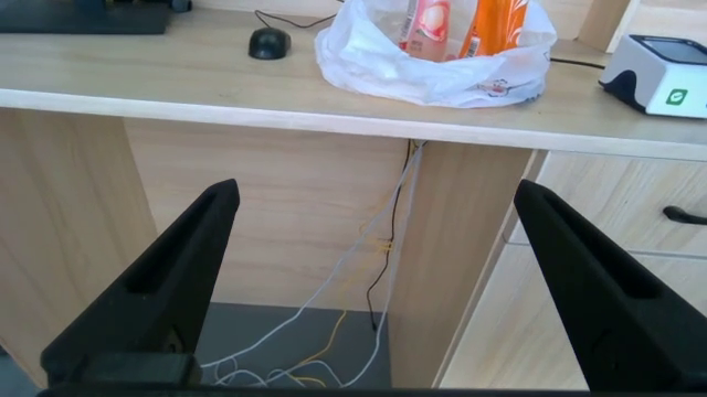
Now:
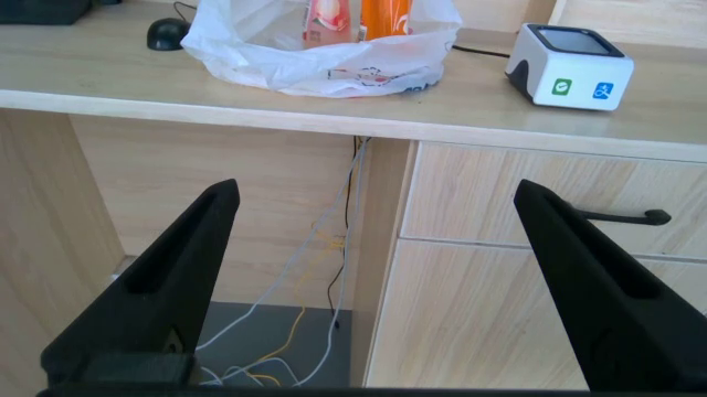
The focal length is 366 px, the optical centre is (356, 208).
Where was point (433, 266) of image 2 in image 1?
[532, 270]
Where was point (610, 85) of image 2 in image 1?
out of view
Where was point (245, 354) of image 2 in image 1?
[287, 357]
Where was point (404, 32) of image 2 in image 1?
[517, 44]
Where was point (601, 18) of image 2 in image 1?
[661, 25]
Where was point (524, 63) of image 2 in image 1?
[628, 73]
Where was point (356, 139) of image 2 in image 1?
[411, 144]
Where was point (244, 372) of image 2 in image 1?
[287, 374]
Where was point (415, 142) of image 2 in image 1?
[541, 151]
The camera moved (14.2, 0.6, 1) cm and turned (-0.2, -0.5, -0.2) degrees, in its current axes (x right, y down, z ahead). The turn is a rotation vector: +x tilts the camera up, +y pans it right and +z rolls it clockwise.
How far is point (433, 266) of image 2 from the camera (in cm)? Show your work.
In image 1: (532, 270)
Lens distortion: small
Without the rotation = (532, 270) rotated by (0.2, 0.5, 0.2) degrees = (536, 270)
Disparity in x = 536 - 433 = 103 px
Pixels from centre = 536 - 356 = 180 px
Depth = (focal length × move right - pixels from centre × move ahead) / disparity = (366 × 14.2 - 180 × 1) / 103 = (5197.2 - 180) / 103 = 5017.2 / 103 = 48.7 cm
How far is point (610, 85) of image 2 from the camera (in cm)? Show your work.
In image 1: out of view, so can't triangulate
Depth by eye ≈ 40.6 cm
